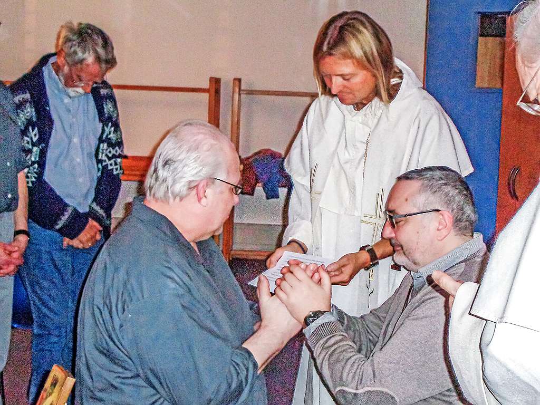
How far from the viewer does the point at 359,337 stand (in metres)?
1.76

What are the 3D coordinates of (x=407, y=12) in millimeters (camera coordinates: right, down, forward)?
(1249, -1728, 5492)

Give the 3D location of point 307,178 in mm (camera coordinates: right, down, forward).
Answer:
(134, -85, 2148)

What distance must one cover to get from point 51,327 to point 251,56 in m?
3.72

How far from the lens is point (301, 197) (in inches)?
84.8

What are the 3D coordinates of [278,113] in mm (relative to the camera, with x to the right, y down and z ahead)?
(77, -842, 5688)

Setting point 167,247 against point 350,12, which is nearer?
point 167,247

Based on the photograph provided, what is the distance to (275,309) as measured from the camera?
1522mm

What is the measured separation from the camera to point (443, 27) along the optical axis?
3.09 meters

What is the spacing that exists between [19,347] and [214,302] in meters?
2.63

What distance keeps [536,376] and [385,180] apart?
4.04 ft

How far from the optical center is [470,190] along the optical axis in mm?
1634

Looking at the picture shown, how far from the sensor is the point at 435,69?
3.15m

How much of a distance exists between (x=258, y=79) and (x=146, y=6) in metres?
1.23

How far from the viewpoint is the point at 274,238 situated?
18.6 feet

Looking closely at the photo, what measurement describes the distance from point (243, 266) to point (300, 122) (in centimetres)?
146

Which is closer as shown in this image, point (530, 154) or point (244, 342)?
point (244, 342)

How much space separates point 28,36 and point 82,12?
22.0 inches

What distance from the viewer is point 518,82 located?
2449 mm

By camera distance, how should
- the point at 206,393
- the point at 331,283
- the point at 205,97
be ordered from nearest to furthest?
the point at 206,393, the point at 331,283, the point at 205,97

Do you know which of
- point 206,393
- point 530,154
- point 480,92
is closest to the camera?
point 206,393

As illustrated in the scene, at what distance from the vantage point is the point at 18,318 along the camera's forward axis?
2.58 meters

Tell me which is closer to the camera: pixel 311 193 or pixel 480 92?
pixel 311 193
